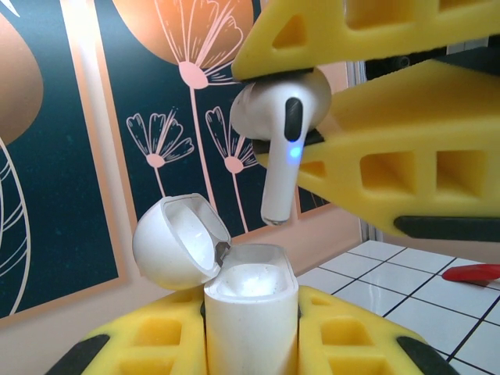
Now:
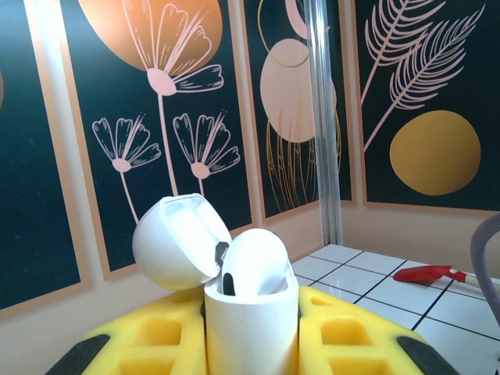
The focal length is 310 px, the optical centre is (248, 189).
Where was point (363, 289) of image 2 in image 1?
[409, 288]
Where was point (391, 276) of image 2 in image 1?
[440, 275]
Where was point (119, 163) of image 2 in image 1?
[153, 159]
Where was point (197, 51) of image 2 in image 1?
[228, 42]
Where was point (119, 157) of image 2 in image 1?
[153, 152]
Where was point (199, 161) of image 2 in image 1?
[232, 155]
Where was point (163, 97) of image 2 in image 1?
[195, 90]
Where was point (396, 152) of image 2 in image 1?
hidden
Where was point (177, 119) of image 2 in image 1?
[210, 113]
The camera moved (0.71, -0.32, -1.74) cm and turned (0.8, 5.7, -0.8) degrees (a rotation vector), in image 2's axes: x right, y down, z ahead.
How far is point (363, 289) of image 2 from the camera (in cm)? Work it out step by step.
Match in image 1: (409, 288)
Lens distortion: small
Without the rotation = (409, 288) rotated by (-0.8, -5.7, 0.8) degrees = (371, 290)
Disparity in x = 371 - 363 = 8 px, too small to triangulate
Depth ~ 56.7 cm
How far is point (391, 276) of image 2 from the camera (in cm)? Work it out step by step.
Match in image 1: (440, 275)
Lens distortion: small
Without the rotation = (440, 275) rotated by (-0.8, -5.7, 0.8) degrees = (399, 277)
Disparity in x = 399 - 391 = 8 px, too small to triangulate
Depth ~ 60.2 cm
